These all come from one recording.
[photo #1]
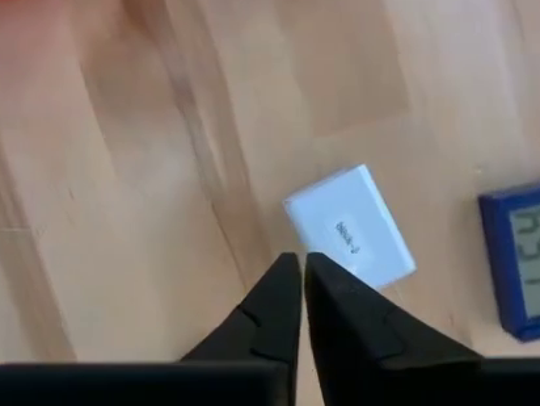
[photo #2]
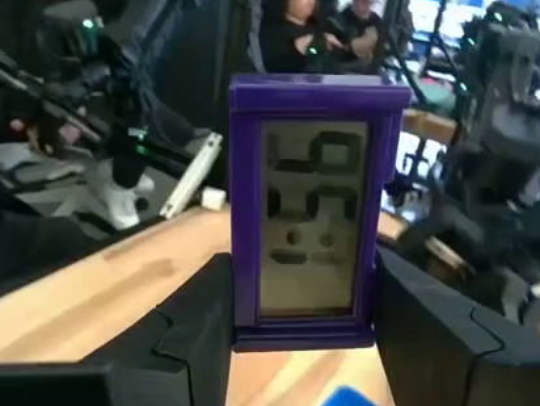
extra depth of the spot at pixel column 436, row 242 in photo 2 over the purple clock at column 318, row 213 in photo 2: 237 millimetres
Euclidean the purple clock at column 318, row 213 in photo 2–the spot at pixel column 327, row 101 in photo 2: 24 millimetres
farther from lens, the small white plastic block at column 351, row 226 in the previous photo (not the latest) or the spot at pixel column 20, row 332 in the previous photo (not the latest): The spot at pixel column 20, row 332 in the previous photo (not the latest)
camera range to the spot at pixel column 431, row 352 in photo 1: 60 millimetres
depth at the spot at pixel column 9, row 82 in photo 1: 188 millimetres
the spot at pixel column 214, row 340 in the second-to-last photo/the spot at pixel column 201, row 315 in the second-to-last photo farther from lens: The spot at pixel column 201, row 315 in the second-to-last photo
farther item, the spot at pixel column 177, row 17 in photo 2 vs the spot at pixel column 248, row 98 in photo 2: The spot at pixel column 177, row 17 in photo 2
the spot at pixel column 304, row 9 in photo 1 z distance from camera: 185 millimetres
